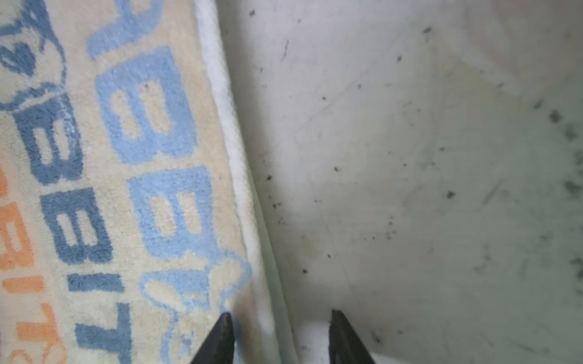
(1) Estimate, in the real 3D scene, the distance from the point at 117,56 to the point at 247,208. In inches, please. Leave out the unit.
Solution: 2.7
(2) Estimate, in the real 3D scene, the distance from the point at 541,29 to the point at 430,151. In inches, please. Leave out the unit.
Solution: 1.4
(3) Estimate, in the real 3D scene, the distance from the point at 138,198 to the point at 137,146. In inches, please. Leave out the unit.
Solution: 0.8
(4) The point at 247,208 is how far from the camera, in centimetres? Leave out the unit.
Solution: 9.1
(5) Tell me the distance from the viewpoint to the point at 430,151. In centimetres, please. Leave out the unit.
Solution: 7.8
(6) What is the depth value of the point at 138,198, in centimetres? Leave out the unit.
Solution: 9.9
